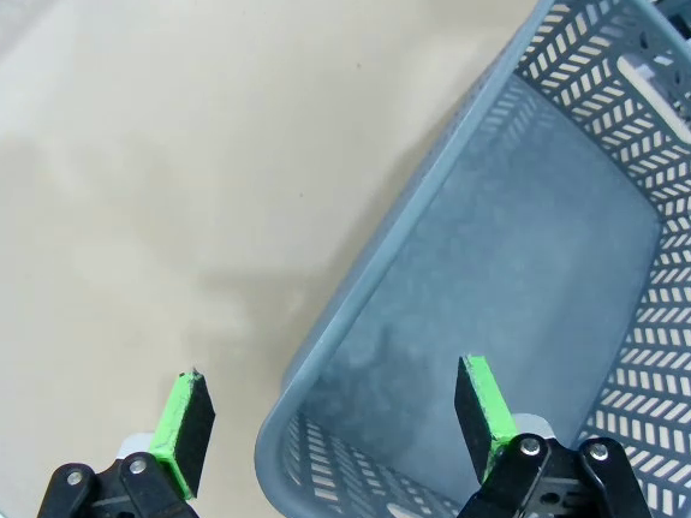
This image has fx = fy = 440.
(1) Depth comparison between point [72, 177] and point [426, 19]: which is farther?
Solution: Point [426, 19]
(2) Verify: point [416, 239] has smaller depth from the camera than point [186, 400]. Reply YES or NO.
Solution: NO
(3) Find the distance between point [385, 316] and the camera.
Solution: 25.1 centimeters
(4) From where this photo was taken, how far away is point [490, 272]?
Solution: 26.6 centimeters
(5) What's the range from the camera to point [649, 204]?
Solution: 30.1 centimeters
